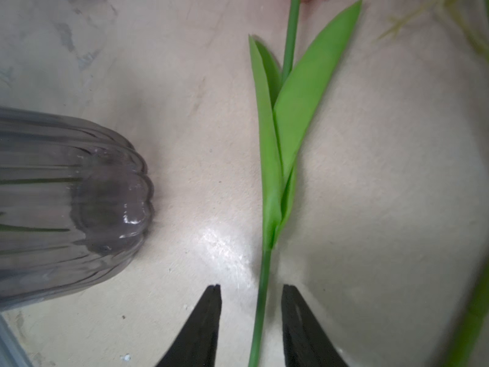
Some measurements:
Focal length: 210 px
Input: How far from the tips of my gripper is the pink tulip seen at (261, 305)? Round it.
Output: 2 centimetres.
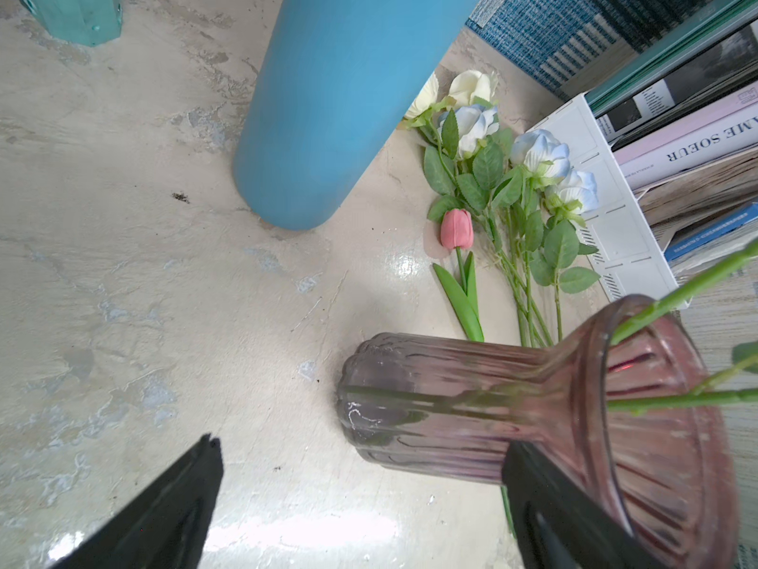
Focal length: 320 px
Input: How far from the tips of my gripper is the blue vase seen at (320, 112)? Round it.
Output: 15 centimetres.
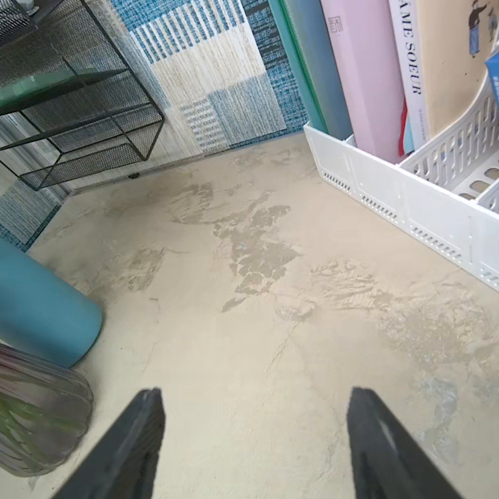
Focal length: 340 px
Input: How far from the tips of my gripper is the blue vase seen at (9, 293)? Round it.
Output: 42 centimetres.
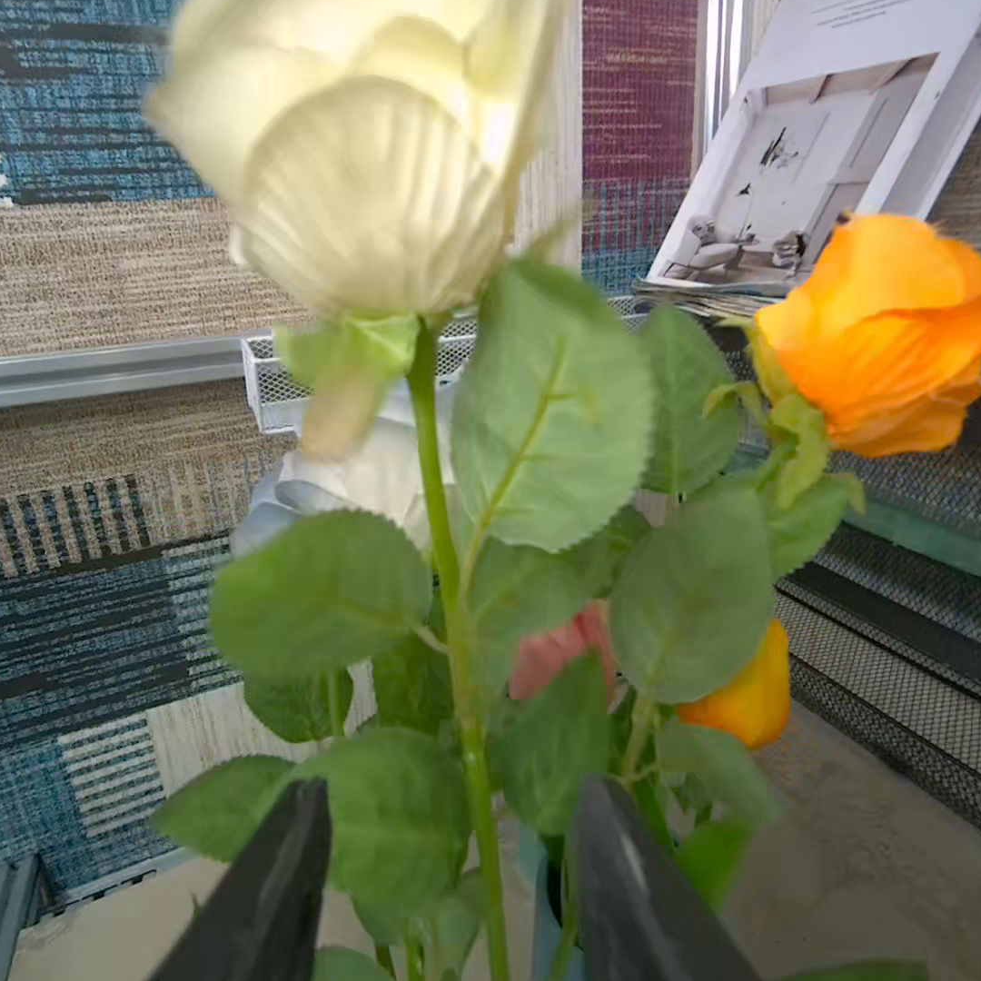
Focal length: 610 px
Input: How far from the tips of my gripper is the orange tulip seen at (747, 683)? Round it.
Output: 12 centimetres.
